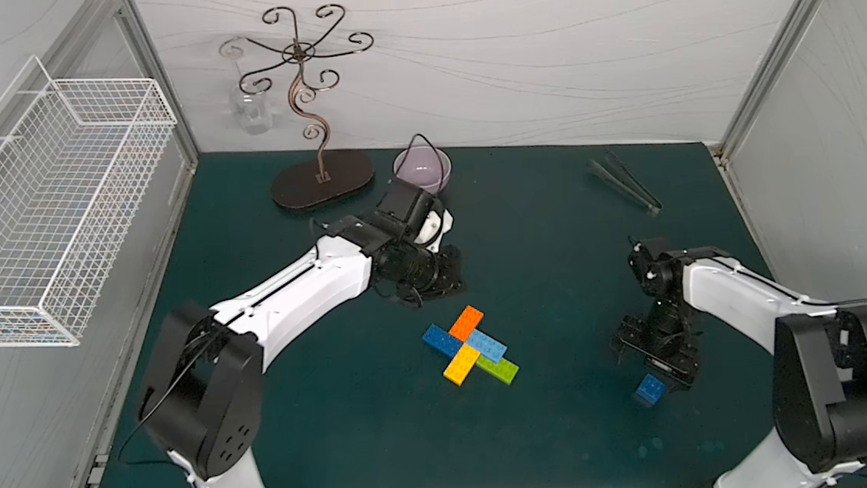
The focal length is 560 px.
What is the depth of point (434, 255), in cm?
79.3
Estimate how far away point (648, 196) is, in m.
1.15
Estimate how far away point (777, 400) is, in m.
0.52
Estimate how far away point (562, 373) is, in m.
0.91
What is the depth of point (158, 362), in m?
0.48
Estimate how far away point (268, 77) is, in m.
0.88
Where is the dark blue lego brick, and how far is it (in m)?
(435, 335), 0.944 m
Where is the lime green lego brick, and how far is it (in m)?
(506, 372), 0.910 m
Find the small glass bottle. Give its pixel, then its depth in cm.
(253, 111), 99.6 cm
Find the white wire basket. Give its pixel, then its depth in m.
(79, 163), 0.777 m
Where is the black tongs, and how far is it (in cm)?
(638, 193), 115.4 cm
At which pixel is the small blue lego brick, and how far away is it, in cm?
(650, 388), 88.6 cm
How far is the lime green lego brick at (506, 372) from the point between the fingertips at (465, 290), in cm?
16.2
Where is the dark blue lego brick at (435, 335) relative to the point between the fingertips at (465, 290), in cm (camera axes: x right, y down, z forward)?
-4.8, 8.8, 7.9
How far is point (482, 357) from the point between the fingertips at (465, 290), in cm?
13.3
